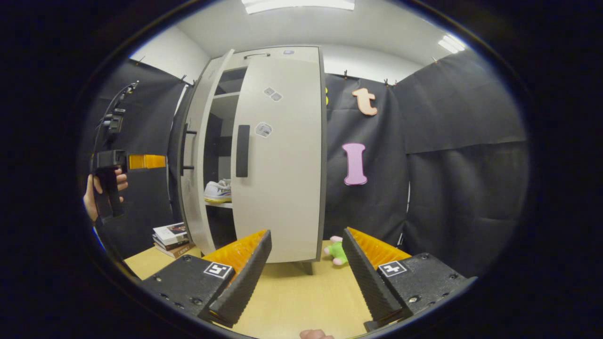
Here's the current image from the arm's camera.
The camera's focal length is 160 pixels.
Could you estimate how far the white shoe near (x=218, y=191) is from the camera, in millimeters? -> The image puts the white shoe near (x=218, y=191) at a depth of 443 millimeters.
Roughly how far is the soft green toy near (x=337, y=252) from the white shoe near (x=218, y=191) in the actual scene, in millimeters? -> The straight-line distance between the soft green toy near (x=337, y=252) and the white shoe near (x=218, y=191) is 535 millimeters.
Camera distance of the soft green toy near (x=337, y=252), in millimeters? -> By my estimate, the soft green toy near (x=337, y=252) is 543 millimeters from the camera.
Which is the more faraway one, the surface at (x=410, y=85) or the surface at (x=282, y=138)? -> In this photo, of the surface at (x=410, y=85) and the surface at (x=282, y=138), the more distant one is the surface at (x=410, y=85).
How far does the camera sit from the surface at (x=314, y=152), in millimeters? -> The surface at (x=314, y=152) appears at a camera distance of 445 millimeters.
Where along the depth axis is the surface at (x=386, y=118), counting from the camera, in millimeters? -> Relative to the camera, the surface at (x=386, y=118) sits at a depth of 1011 millimeters.
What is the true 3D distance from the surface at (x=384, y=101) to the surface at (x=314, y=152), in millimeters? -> The direct distance between the surface at (x=384, y=101) and the surface at (x=314, y=152) works out to 1063 millimeters.
